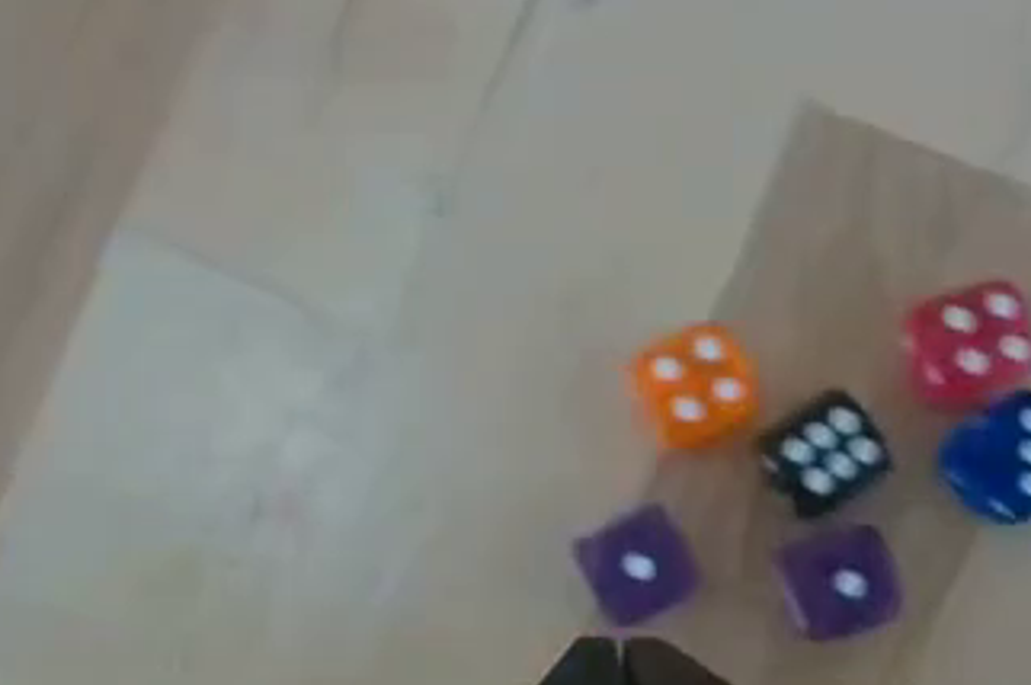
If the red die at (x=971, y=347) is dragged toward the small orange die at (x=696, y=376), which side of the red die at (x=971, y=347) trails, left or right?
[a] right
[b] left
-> a
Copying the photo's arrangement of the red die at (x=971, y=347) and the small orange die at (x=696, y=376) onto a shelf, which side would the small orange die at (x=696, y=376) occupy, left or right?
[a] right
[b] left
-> b
